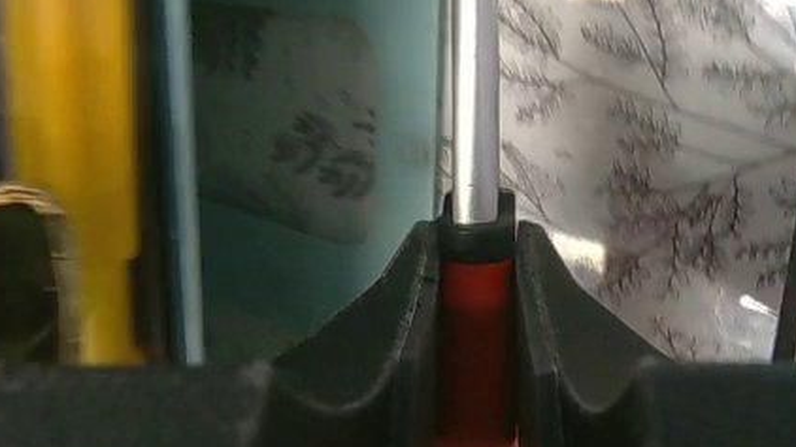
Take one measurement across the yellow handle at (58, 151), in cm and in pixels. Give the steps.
Physical size ≈ 2.1 cm
Edges: (9, 153), (136, 149)
Apparent size = √((136 − 9)² + (153 − 149)²) = 127 px
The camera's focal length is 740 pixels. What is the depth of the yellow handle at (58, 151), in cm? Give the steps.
Distance = focal length × physical size / apparent size = 740 × 2.1 / 127 = 12.2 cm
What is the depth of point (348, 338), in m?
0.087
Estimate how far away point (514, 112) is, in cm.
19.4
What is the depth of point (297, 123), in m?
0.239
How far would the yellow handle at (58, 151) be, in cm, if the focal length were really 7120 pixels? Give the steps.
Distance = focal length × physical size / apparent size = 7120 × 2.1 / 127 = 117.7 cm
